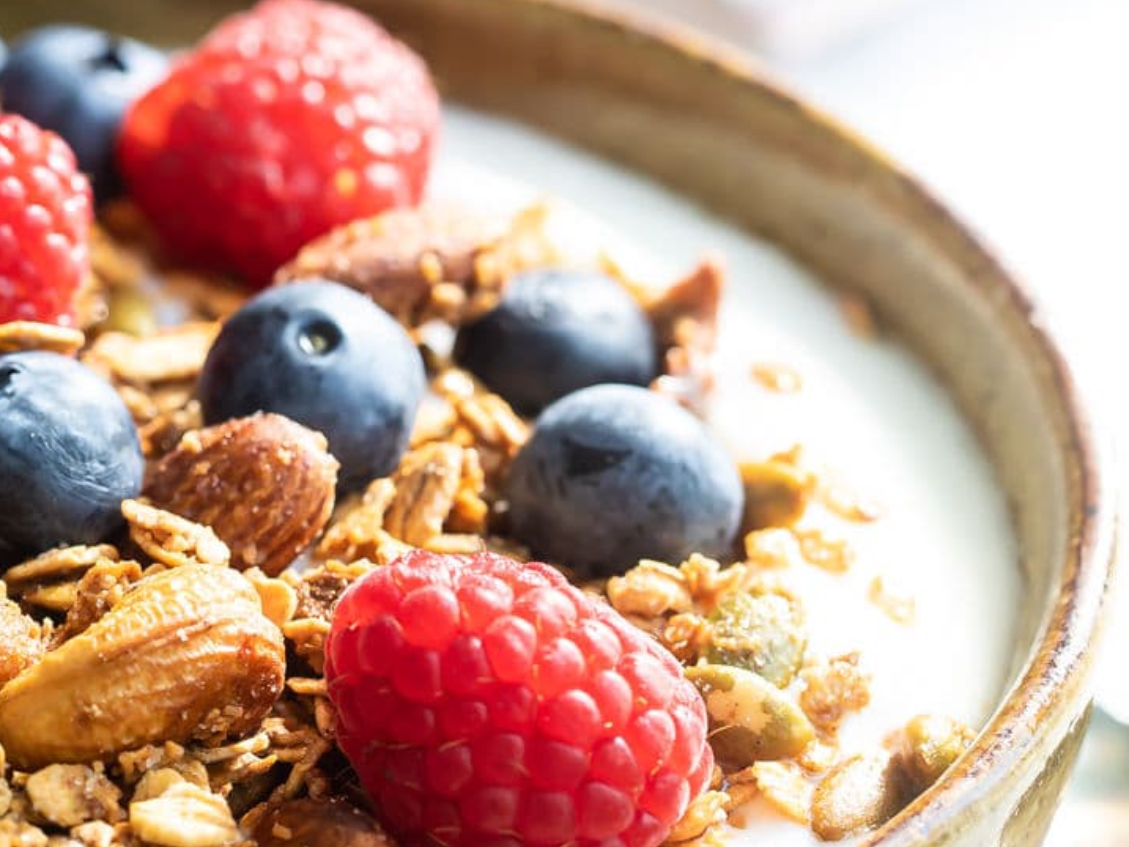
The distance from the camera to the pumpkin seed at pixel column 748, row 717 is 193mm.
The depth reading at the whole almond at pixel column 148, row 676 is 185mm.
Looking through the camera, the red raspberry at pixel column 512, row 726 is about 179mm away.
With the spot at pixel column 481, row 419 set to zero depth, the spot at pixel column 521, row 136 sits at 51mm.
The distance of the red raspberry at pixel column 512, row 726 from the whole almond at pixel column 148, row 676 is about 22mm.
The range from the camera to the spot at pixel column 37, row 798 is 183mm.
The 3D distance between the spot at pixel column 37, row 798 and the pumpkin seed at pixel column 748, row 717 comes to 45mm.
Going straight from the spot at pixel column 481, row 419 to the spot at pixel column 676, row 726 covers 38mm.
